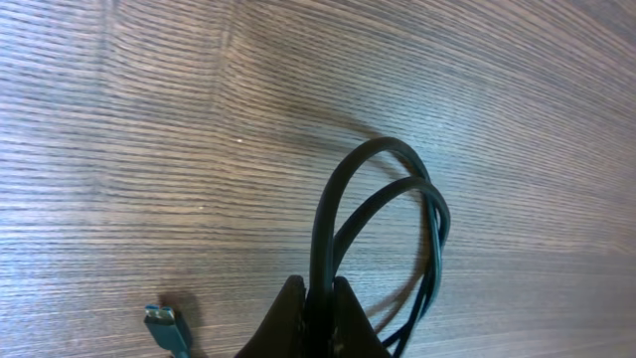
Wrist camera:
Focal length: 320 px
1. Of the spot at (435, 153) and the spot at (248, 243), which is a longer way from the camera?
The spot at (435, 153)
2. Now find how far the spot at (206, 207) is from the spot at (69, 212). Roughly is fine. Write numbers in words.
Two inches
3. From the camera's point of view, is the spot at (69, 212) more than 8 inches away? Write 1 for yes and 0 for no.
0
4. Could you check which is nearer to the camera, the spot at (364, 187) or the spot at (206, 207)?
The spot at (206, 207)
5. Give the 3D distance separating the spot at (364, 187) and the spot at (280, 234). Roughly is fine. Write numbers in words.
Two inches
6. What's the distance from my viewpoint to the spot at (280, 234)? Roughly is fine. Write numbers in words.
Six inches
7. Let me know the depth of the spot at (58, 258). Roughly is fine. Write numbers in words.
Five inches
